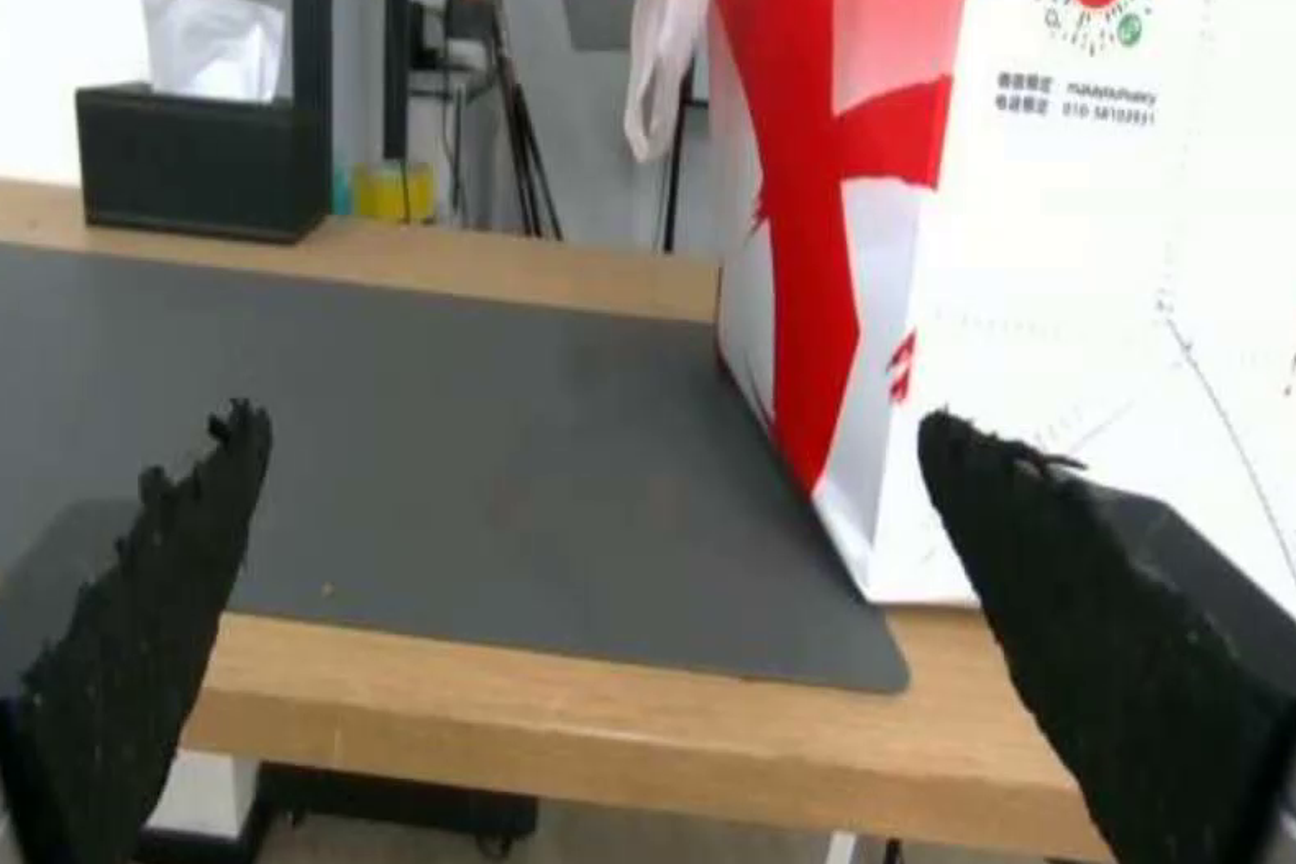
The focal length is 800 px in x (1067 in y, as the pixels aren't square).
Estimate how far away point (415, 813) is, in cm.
141.1
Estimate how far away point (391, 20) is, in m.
1.444
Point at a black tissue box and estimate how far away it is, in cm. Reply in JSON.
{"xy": [179, 164], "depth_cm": 73.2}
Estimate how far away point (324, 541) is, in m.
0.351
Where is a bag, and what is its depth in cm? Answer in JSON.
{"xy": [999, 181], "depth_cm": 29.5}
